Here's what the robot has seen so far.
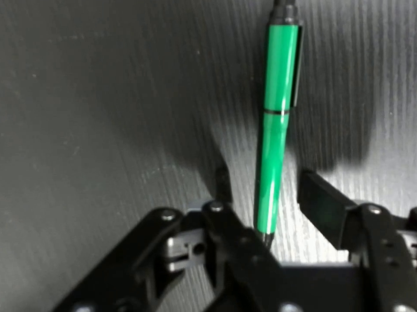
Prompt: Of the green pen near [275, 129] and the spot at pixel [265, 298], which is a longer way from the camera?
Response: the green pen near [275, 129]

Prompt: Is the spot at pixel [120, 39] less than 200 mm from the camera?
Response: yes

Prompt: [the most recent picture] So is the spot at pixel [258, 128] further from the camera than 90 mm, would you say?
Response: yes

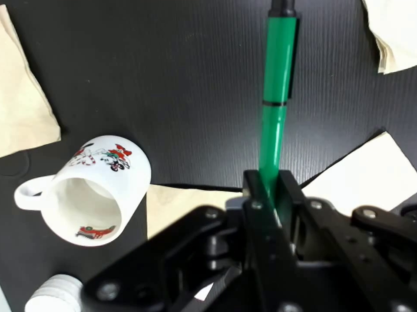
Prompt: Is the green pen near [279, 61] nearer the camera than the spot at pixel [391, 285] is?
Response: no

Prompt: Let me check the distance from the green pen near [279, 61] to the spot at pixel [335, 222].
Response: 73 mm

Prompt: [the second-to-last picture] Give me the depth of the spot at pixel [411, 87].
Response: 142 mm

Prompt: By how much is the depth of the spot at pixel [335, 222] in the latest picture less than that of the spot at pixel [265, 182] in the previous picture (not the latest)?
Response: 42 mm

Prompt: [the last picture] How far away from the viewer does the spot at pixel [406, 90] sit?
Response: 361 mm

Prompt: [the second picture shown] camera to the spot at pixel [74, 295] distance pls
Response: 477 mm

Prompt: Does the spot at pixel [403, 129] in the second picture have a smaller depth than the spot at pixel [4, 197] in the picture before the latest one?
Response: no

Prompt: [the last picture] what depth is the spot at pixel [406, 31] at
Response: 335 mm

